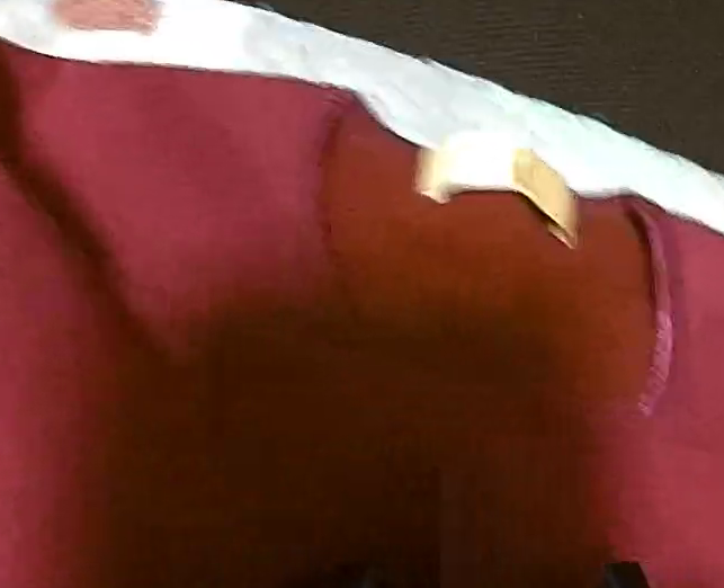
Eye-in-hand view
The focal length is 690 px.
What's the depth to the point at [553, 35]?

Approx. 233mm.

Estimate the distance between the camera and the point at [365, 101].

Approx. 192mm.

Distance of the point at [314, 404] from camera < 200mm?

Yes.

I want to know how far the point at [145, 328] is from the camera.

Approx. 124mm.

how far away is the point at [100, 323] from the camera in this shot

Approx. 114mm.

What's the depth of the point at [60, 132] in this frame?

Approx. 141mm.

